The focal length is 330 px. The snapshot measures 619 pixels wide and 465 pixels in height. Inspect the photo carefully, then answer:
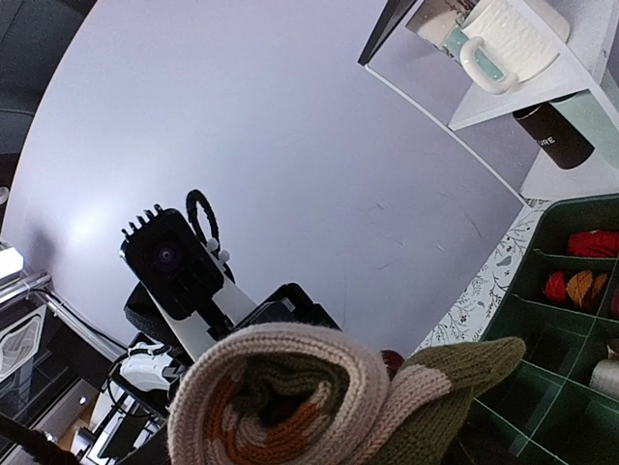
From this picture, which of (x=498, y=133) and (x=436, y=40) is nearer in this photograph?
(x=436, y=40)

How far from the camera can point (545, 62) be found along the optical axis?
238 millimetres

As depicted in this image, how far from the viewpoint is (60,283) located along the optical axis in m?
0.617

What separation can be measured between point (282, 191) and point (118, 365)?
0.393 m

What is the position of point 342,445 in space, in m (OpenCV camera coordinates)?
(0.006, 0.042, 0.055)

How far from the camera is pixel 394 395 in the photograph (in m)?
0.062

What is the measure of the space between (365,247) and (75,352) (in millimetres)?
763

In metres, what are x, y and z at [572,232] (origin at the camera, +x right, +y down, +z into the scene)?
(0.318, 0.003, 0.315)

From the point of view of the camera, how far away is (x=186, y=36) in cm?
50.1

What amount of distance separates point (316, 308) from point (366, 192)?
39.8 cm

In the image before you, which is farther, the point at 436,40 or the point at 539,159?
the point at 539,159

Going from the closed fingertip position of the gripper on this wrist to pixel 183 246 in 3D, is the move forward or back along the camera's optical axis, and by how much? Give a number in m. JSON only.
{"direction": "forward", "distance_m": 0.058}

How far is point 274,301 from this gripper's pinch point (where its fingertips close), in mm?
86

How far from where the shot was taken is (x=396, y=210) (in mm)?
577

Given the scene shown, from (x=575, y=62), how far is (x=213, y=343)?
1.053 feet

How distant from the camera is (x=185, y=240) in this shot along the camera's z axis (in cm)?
15.2

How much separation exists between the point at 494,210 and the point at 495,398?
1.213 ft

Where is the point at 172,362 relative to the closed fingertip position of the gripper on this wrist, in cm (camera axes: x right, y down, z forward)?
(-14.9, 8.9, 22.0)

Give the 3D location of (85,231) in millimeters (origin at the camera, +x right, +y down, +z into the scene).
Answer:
(-478, 1, 588)

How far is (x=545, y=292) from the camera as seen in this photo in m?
0.301

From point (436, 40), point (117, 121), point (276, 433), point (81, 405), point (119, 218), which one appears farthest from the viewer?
point (81, 405)

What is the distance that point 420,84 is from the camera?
524mm

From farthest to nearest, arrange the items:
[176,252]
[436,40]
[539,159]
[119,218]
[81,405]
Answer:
[81,405], [119,218], [539,159], [436,40], [176,252]

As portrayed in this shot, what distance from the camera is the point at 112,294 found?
2.019ft

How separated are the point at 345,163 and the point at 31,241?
0.750 metres

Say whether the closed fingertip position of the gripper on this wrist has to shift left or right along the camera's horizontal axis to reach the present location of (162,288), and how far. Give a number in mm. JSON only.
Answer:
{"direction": "left", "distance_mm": 73}
